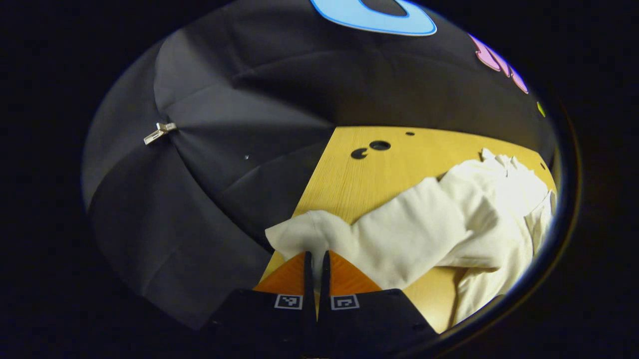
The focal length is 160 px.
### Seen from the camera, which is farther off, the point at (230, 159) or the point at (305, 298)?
The point at (230, 159), it's more distant.

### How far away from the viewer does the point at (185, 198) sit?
The depth is 13.5in.

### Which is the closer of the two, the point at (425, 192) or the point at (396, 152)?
The point at (425, 192), it seems.

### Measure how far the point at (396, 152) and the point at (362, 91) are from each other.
Best guess: 8.1in.

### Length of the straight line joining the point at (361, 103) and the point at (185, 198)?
Best guess: 23.3in.

